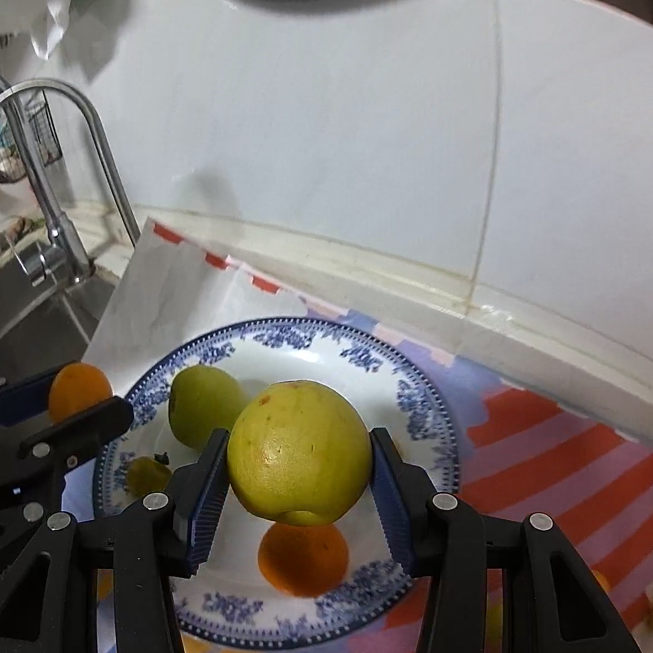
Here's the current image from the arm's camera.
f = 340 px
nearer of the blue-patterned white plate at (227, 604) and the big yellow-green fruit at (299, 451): The big yellow-green fruit
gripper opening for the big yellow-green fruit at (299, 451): 1.9 in
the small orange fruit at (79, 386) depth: 5.1 in
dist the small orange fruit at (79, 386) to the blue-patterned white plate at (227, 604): 4.9 in
